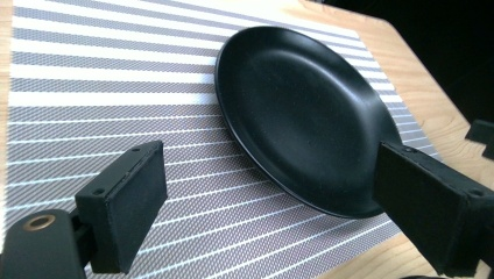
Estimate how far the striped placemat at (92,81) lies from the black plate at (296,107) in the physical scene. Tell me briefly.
Around 17.7cm.

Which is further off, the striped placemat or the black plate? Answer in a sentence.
The black plate is more distant.

